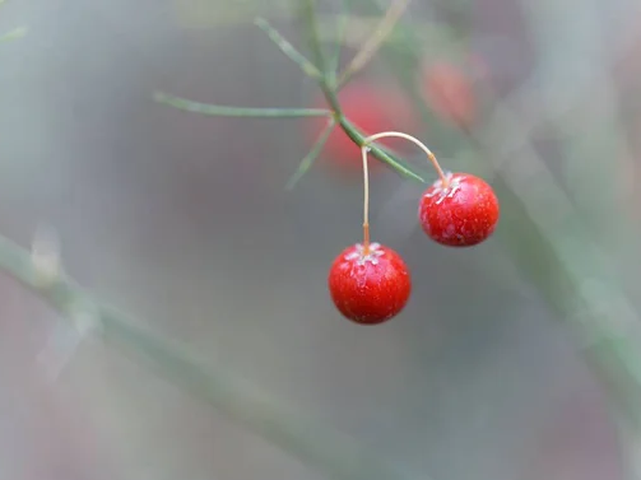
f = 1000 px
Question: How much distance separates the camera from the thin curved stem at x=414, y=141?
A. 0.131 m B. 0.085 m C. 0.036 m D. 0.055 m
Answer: B.

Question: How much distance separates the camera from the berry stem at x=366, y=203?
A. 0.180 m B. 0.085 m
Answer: B.

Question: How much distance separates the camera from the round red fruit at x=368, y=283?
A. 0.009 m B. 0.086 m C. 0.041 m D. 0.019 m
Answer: B.

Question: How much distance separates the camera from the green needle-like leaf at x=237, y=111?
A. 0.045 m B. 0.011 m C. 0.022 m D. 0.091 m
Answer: D.

